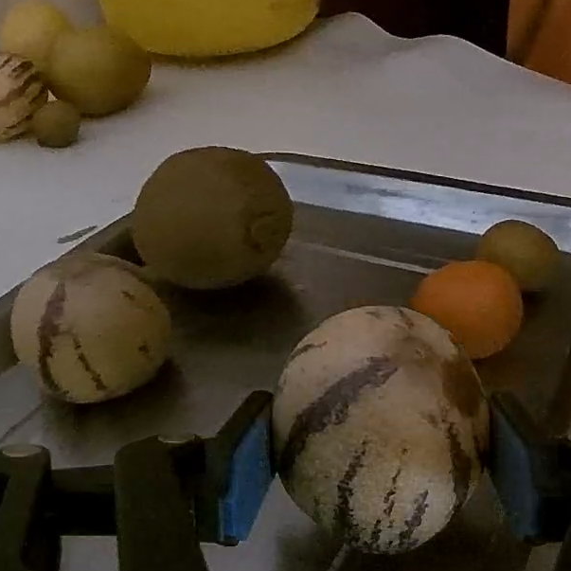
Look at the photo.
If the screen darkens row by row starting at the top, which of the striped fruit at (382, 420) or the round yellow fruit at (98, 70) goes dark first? The round yellow fruit.
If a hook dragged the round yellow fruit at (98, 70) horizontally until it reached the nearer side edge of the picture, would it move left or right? Left.
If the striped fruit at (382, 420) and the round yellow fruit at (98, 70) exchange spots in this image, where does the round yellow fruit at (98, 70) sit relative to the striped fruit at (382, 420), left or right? Right.
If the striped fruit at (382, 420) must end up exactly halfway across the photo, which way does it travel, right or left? Left.
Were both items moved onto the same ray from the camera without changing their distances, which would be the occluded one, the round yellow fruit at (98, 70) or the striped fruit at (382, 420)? The round yellow fruit.
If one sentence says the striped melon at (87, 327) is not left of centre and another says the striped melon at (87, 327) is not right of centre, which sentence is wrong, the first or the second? The first.
